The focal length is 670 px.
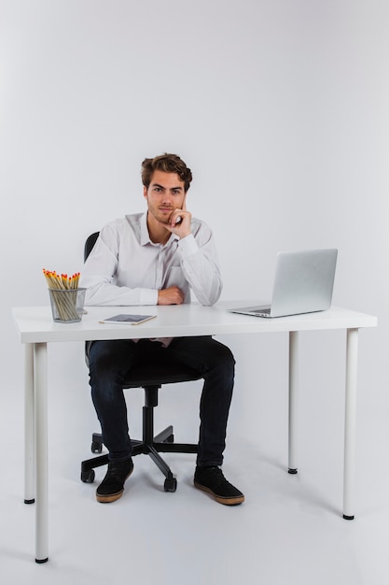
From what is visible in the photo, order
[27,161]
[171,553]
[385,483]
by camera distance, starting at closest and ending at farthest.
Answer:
[171,553], [385,483], [27,161]

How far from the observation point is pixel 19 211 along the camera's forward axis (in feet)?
11.3

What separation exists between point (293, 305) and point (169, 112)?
1.71 m

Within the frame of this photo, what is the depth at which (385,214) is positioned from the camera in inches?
151

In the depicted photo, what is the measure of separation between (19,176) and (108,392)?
1.53 meters

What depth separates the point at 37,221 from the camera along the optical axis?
346 centimetres

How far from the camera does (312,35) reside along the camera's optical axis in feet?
12.1

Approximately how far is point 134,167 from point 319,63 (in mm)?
1202

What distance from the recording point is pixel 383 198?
12.5ft

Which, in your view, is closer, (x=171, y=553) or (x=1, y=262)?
(x=171, y=553)

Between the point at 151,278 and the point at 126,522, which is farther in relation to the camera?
the point at 151,278

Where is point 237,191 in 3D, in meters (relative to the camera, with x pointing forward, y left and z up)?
(3.62, -0.23, 0.55)

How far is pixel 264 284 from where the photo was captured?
3.62m

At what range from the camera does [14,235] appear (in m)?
3.45

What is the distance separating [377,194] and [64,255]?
178cm

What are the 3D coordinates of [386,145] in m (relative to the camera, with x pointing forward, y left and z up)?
(3.80, -1.09, 0.84)

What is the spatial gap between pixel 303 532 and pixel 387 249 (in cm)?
208

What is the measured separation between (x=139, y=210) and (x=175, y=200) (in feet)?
2.78

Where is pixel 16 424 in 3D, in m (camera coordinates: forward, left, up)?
(3.28, 0.87, -0.65)

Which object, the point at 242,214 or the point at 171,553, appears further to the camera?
the point at 242,214

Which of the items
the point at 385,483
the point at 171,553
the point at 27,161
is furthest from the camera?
the point at 27,161

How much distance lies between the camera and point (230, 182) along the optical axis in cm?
362

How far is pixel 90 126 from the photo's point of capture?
3.47 metres
